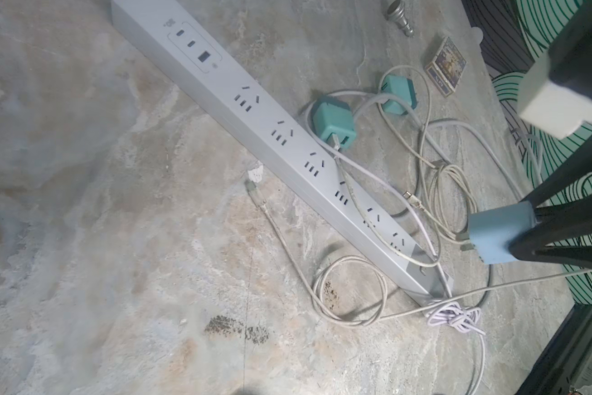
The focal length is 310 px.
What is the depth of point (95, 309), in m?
0.227
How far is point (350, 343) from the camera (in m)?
0.329
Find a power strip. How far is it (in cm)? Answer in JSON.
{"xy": [152, 19], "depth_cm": 26.0}
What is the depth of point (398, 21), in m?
0.470
